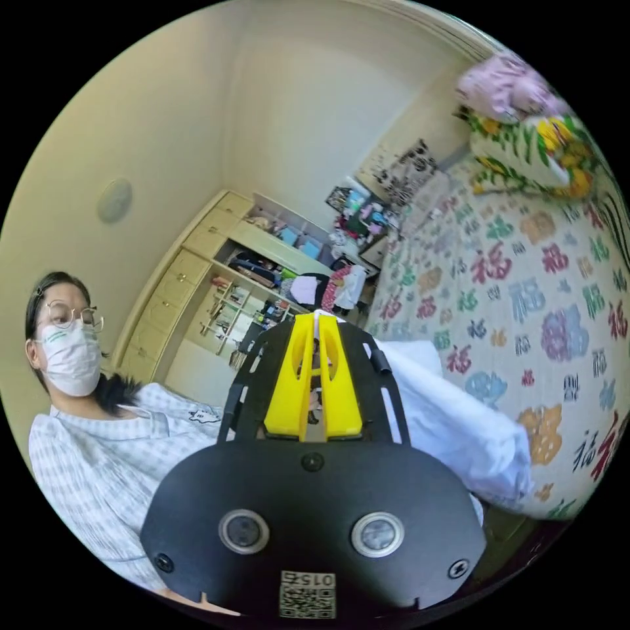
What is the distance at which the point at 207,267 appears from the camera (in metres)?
2.359

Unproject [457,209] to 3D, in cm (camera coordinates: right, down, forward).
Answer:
(89.4, -68.7, 80.4)

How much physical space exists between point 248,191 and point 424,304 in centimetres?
298.3

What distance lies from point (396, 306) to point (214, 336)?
2646 mm

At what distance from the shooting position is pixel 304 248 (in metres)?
2.952

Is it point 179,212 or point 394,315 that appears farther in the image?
point 179,212

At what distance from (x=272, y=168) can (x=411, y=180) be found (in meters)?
1.803

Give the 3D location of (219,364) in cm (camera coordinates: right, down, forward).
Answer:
(-146.9, 68.8, 266.4)

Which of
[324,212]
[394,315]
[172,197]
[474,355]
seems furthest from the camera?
[324,212]

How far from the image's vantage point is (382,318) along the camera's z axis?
1.159 meters

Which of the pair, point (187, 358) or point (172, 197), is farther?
point (187, 358)

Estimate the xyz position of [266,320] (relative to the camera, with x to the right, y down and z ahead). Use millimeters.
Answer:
(-696, -5, 2765)

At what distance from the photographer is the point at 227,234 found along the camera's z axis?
2.441 metres

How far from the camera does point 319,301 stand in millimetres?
2058

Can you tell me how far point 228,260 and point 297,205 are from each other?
53.54 inches

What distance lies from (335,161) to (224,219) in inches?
72.17

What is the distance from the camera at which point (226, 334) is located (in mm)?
2671

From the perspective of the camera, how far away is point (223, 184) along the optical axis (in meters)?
2.363

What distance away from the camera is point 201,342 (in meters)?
2.631

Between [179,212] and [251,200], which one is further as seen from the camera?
[251,200]

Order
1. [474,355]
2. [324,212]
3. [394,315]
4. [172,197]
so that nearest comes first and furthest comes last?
[474,355]
[394,315]
[172,197]
[324,212]

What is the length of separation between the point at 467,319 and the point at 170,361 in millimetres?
3383

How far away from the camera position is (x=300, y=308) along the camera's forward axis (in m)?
2.638
